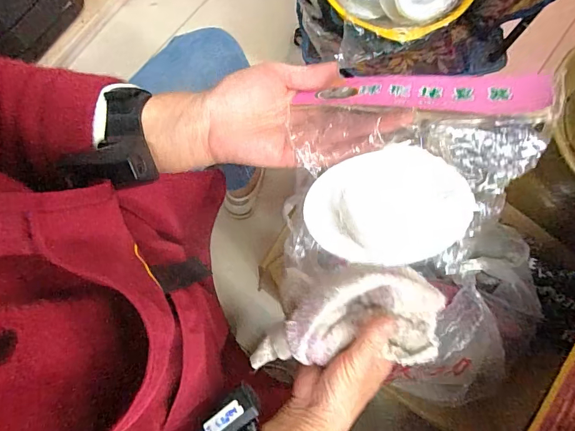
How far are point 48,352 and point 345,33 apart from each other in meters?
0.622

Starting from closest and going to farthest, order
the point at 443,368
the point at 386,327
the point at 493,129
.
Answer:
the point at 493,129 < the point at 386,327 < the point at 443,368

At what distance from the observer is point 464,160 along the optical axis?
27.1cm

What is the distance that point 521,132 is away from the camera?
0.858 feet

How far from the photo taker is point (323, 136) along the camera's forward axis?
0.970 feet

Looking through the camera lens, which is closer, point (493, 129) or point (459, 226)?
point (493, 129)

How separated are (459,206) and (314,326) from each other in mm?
150

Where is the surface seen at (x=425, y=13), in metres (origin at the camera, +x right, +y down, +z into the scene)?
(0.205, -0.302, 0.618)

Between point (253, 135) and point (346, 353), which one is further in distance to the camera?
point (346, 353)

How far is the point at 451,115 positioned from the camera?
0.270m

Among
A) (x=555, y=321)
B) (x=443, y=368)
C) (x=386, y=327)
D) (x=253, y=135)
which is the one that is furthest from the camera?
(x=555, y=321)

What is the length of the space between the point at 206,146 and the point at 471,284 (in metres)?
0.395

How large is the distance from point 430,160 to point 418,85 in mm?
70

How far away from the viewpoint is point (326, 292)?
1.140 feet

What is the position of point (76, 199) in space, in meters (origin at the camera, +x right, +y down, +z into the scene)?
(-0.122, -0.009, 0.222)

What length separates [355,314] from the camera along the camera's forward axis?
0.380m

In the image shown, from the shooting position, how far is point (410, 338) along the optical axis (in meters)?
0.351

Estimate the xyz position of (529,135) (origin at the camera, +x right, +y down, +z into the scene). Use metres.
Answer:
(0.149, -0.050, 0.262)

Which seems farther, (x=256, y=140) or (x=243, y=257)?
(x=243, y=257)

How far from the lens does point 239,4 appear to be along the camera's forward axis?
3.526ft

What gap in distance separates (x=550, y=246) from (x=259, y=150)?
0.525m

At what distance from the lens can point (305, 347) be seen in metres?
0.361

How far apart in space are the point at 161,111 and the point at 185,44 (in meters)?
0.228
